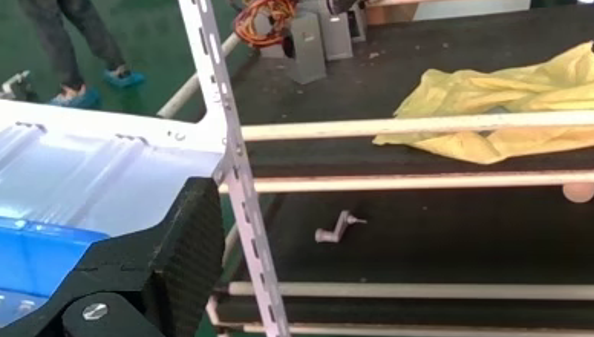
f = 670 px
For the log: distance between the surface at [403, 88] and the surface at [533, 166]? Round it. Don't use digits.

Forty-nine centimetres

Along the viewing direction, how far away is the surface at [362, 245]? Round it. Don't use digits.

One hundred sixty-nine centimetres

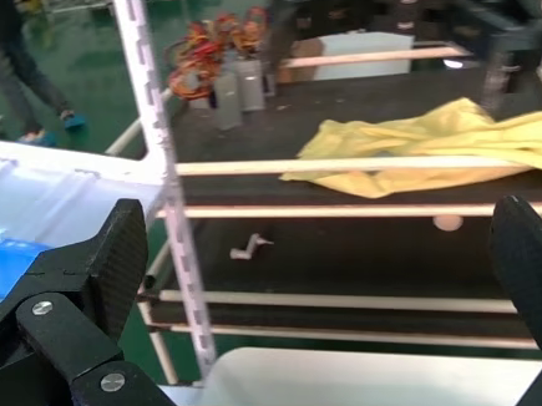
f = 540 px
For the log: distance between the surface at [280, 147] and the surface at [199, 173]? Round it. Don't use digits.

Thirty-two centimetres

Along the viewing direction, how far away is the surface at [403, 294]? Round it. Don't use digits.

One hundred fifty-two centimetres

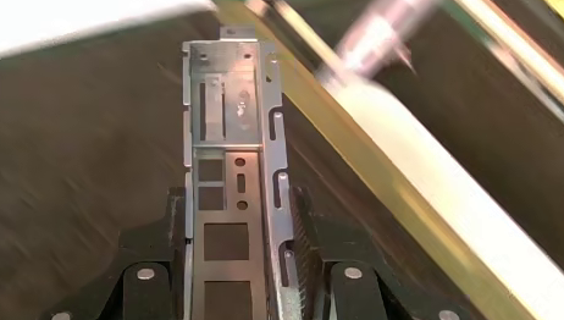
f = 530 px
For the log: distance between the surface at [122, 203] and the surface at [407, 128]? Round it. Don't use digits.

Thirty-six centimetres

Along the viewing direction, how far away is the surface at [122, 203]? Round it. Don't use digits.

Thirty-two centimetres

